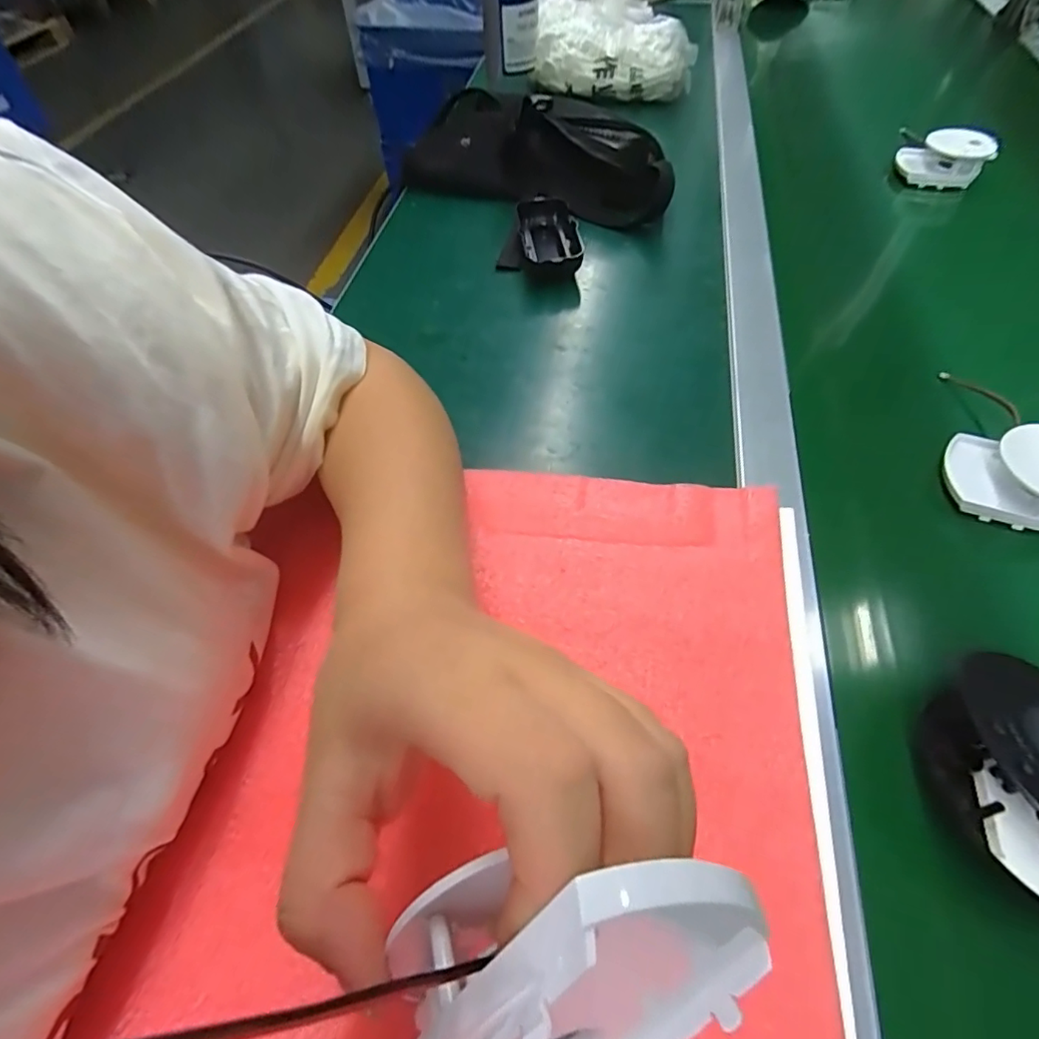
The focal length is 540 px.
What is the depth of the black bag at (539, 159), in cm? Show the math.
Endpoints: (410, 147), (671, 198)
Actual size ≈ 29.4 cm
Size in the image = sqrt((671 - 410)^2 + (198 - 147)^2) = 266 px
Depth = focal length * actual size / size in the image = 540 * 29.4 / 266 = 59.7 cm
